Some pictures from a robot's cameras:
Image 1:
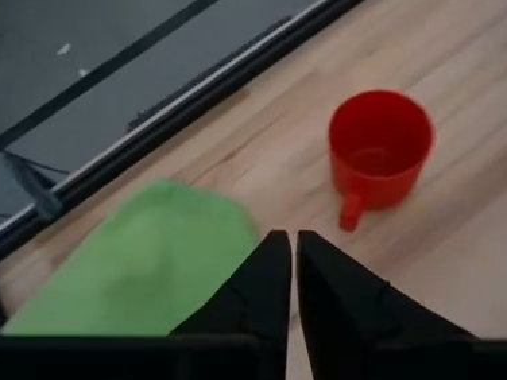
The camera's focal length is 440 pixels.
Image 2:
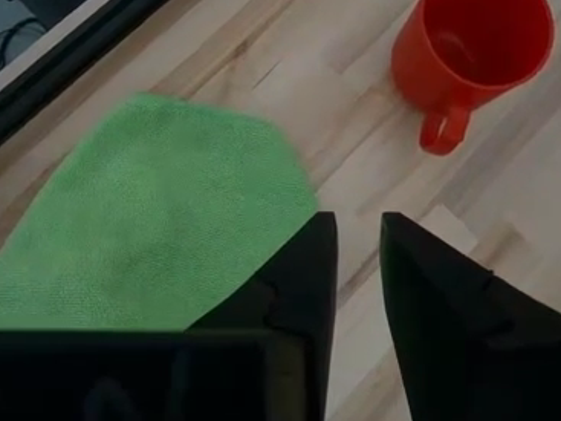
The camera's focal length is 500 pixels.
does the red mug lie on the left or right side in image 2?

Right

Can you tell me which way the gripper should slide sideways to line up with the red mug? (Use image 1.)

Right

